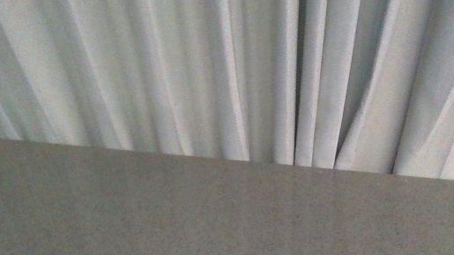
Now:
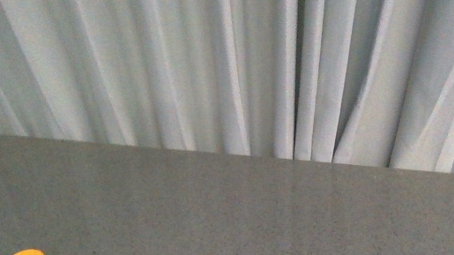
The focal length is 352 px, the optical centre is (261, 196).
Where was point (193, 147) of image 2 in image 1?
[191, 152]
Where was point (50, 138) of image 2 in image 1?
[44, 142]
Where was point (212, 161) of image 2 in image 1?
[209, 166]
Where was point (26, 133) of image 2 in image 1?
[20, 137]
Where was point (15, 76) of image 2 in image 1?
[7, 78]
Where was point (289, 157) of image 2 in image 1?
[290, 163]
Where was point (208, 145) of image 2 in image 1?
[206, 149]
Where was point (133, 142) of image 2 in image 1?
[129, 146]
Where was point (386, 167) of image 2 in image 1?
[390, 173]
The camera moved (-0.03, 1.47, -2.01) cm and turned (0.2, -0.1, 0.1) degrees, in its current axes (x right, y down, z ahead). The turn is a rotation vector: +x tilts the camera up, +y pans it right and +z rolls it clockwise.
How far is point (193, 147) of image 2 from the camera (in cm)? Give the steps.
In image 1: (191, 152)
Lens distortion: small
Corrected for the turn = (191, 152) rotated by (-0.2, 0.1, -0.1) degrees = (192, 153)
Shift in y = 153 − 147 = 6 px, too small to triangulate
Estimated depth ≈ 73.8 cm
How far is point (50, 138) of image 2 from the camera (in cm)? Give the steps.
In image 1: (44, 142)
Lens distortion: small
Corrected for the turn = (44, 142) rotated by (-0.2, 0.1, -0.1) degrees = (45, 144)
Shift in y = 144 − 138 = 6 px, too small to triangulate
Estimated depth ≈ 79.6 cm
